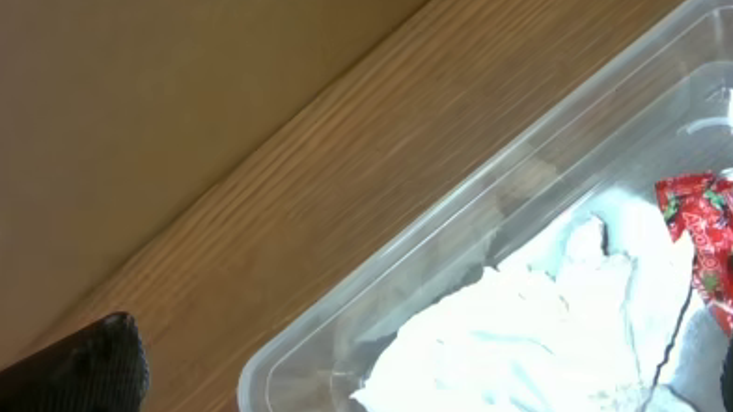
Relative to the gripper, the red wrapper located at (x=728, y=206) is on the right.
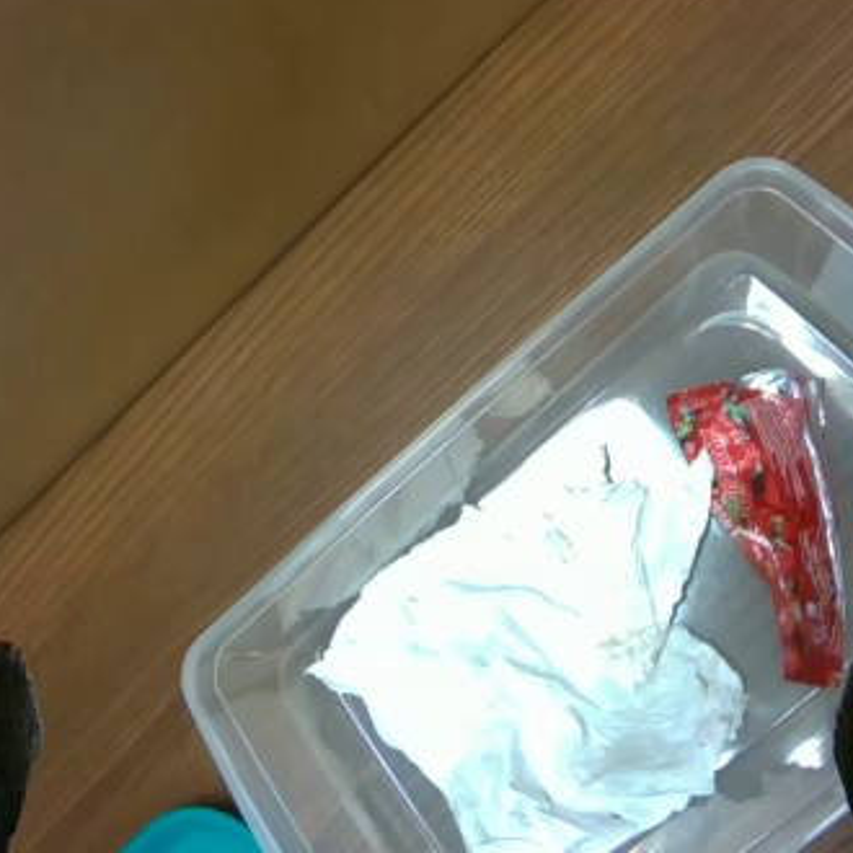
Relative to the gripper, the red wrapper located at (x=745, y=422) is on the right.
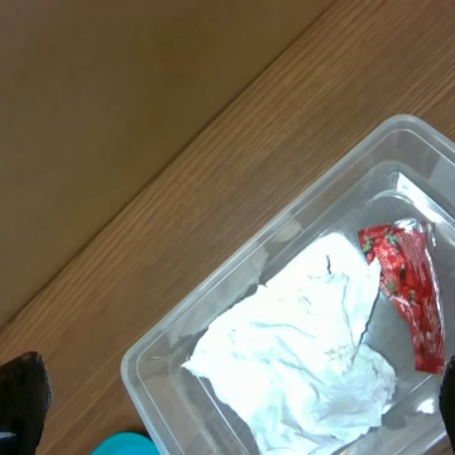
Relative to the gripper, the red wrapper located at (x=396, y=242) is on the right.
